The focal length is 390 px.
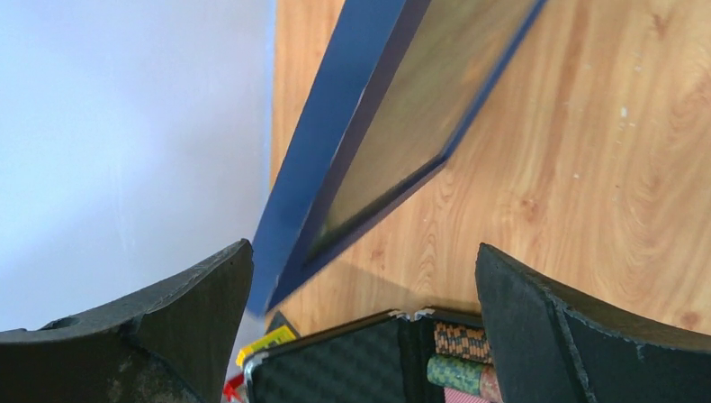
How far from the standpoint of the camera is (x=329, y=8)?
21.35 inches

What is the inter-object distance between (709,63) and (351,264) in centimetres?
46.3

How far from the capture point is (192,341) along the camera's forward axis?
97 mm

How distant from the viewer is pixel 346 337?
46.9cm

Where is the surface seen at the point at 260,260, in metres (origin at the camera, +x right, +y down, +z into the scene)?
(-0.047, 0.029, 0.193)

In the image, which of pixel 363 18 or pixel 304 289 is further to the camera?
pixel 304 289

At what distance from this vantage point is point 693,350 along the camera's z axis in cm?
5.1

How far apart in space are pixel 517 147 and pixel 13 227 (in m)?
0.559

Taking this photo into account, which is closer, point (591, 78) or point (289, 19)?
point (591, 78)

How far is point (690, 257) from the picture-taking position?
1.100ft

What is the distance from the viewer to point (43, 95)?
1.400 ft

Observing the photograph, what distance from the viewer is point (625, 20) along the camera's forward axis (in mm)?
338

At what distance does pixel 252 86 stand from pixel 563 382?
61.8 centimetres

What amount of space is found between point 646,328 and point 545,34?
15.14 inches

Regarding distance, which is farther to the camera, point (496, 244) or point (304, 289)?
point (304, 289)

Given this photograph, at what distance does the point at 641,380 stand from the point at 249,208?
25.91 inches

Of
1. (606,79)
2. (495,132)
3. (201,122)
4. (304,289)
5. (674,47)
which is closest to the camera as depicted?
(674,47)

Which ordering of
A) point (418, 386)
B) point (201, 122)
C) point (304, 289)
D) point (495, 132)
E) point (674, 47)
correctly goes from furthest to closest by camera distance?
point (304, 289) > point (201, 122) > point (418, 386) > point (495, 132) > point (674, 47)

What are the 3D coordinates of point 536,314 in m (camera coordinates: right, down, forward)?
(0.045, 0.028, 0.095)

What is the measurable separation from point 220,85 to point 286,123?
0.112 metres

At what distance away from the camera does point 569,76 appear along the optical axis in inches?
14.68

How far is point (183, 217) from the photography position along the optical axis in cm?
58.5

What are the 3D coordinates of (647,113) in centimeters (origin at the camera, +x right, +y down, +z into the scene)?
(26.2, -7.9, 33.9)
